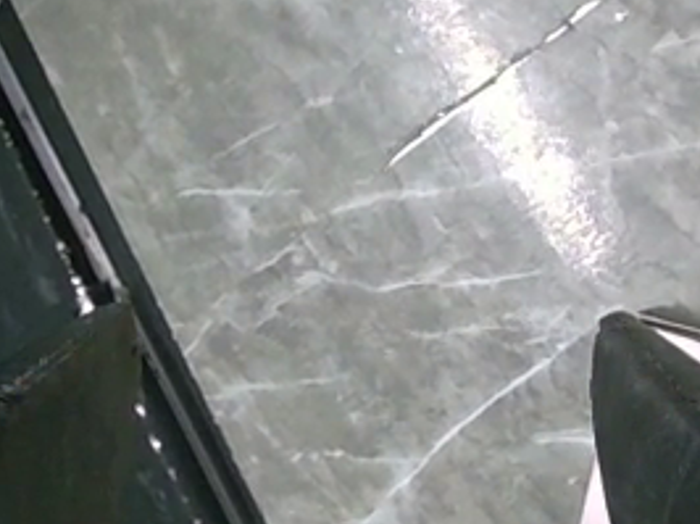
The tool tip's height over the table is 16.2 centimeters.
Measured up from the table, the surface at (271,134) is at 0.0 centimeters.
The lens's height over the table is 29.1 centimeters.
